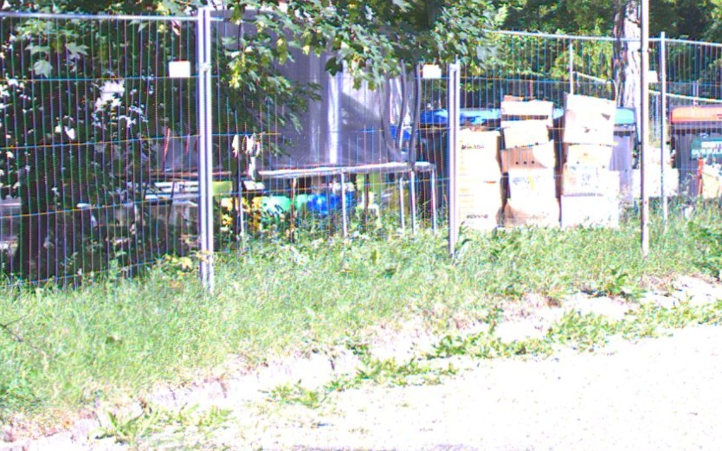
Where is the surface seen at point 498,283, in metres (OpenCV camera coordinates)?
(0.92, 0.38, 19.89)

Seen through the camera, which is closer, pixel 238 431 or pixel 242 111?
pixel 238 431

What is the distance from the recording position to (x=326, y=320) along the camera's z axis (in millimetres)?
17324

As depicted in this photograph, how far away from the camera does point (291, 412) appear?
1473 centimetres

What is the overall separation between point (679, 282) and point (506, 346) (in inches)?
179

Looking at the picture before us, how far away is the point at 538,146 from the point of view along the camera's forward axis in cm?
3515

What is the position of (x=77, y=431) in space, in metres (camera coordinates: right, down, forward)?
(-1.29, 0.93, 13.62)

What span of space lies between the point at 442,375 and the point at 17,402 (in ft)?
11.6

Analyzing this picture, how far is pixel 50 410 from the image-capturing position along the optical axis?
13.6 m

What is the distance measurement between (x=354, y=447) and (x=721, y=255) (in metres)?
10.6

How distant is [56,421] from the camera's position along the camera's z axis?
1362 cm

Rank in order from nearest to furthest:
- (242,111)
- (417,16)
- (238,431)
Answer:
(238,431) < (417,16) < (242,111)

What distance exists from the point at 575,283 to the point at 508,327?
2.33 m

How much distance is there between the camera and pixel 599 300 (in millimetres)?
21014

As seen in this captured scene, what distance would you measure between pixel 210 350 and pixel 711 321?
214 inches

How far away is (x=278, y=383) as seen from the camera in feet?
53.3

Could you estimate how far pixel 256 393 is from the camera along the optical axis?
51.8ft

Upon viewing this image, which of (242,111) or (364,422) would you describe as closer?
(364,422)

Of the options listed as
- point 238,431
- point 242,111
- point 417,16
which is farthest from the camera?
point 242,111

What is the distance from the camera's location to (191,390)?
15.2 m

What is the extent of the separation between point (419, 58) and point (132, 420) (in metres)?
5.28

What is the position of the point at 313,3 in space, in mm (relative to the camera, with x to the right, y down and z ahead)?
(-291, -1346, 18092)
